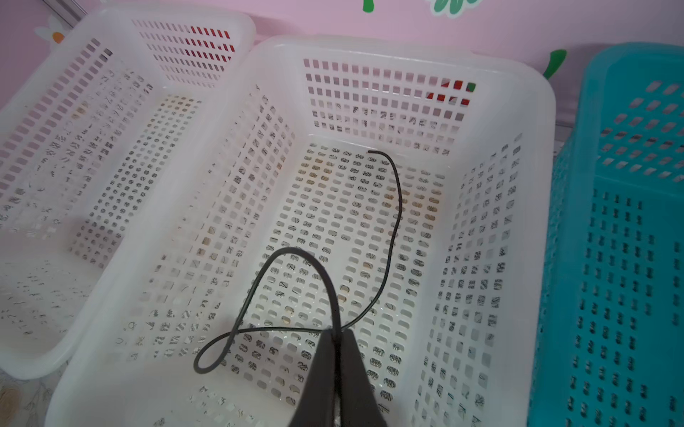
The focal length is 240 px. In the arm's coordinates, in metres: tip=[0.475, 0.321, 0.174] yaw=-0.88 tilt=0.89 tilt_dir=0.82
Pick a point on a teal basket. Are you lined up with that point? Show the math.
Teal basket: pixel (609, 363)
Spot straight below the gripper: (339, 345)
Error right in the picture ~ 0.200 m
Error up in the picture ~ -0.019 m
Picture right, in the arm's axes = (cos(yaw), sin(yaw)) = (cos(-0.88), sin(-0.88)) = (0.637, -0.771)
Picture up, in the arm's axes = (-sin(yaw), cos(yaw)) = (0.771, 0.637)
Move = error right * picture right + error up * picture up = 0.200 * (0.637, -0.771) + (-0.019) * (0.771, 0.637) = (0.113, -0.166) m
Goal = tip + move = (0.475, 0.321) + (0.113, -0.166) = (0.588, 0.155) m
Distance to move = sqrt(0.113**2 + (-0.166)**2) = 0.201 m
Lined up (within 0.02 m)? 0.201 >= 0.02, so no
